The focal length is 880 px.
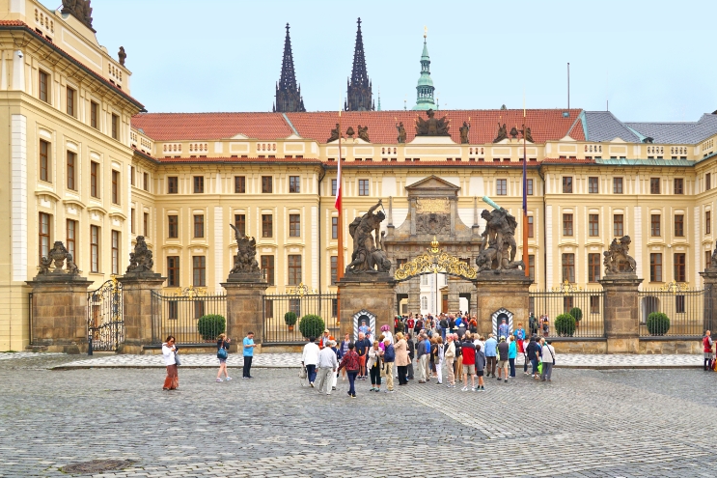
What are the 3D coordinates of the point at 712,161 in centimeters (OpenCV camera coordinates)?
(2031, -443, 5061)

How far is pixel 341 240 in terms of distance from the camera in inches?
1443

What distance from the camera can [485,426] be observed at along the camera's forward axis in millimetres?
13588

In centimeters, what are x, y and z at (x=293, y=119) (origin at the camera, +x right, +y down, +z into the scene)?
(-450, -834, 6169)

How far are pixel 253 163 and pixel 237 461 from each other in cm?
4404

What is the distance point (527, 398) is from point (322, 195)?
3838 centimetres

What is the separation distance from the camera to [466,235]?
54.3 m

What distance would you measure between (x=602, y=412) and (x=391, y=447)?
5.17 metres

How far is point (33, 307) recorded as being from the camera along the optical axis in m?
30.4

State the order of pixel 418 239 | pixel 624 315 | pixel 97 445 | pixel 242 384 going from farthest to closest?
pixel 418 239
pixel 624 315
pixel 242 384
pixel 97 445

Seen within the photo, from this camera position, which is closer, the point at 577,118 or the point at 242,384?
the point at 242,384

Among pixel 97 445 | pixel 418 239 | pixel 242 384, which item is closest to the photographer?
pixel 97 445

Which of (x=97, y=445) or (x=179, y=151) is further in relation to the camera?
(x=179, y=151)

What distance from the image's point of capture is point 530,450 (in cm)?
1135

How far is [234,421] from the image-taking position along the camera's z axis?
550 inches

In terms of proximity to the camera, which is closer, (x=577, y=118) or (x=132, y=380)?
(x=132, y=380)

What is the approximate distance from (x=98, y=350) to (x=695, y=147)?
3912cm

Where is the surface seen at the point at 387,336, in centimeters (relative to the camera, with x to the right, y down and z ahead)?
(67, 226, 2056)

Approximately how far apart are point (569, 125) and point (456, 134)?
7821mm

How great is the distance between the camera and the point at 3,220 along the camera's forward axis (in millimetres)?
31261

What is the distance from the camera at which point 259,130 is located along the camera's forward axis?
58923mm

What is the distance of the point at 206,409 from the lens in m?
15.5

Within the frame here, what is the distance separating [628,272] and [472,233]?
81.1ft
